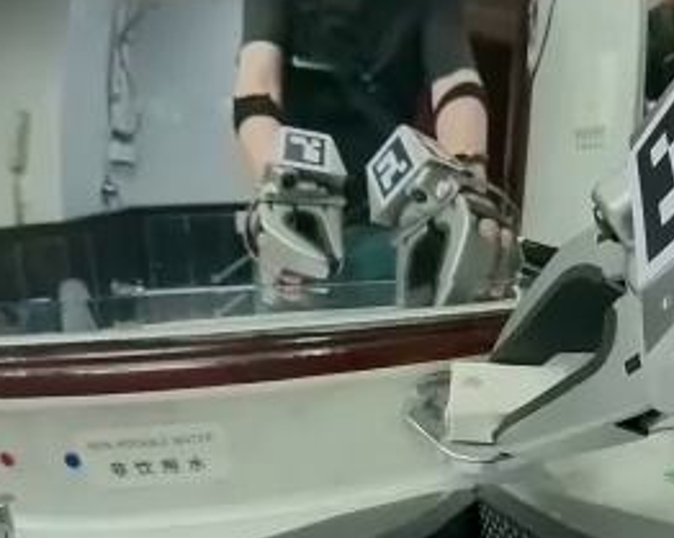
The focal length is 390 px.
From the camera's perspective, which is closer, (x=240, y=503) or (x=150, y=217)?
(x=240, y=503)

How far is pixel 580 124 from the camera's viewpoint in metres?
0.64

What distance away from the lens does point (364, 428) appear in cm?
25.7

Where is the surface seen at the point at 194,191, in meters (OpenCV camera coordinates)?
(-0.821, -0.436, 2.283)

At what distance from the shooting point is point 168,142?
7.157 ft

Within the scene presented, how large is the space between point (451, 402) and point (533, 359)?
0.189 ft

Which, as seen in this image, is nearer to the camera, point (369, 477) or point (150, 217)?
point (369, 477)

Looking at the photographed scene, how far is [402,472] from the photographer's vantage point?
0.882ft

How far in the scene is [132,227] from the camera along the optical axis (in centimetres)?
228.4

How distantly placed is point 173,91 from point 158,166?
0.41 m

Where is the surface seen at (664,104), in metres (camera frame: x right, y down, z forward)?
(0.098, -0.056, 0.088)

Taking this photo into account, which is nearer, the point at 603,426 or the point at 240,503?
the point at 603,426

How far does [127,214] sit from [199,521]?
229.7 cm

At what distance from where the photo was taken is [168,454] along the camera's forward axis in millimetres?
244

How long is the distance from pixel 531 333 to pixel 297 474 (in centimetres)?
18.7

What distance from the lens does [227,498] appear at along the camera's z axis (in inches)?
10.06

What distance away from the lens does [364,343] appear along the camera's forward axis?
0.806 ft

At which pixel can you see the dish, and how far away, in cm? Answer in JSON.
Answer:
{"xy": [425, 423], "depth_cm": 21.3}
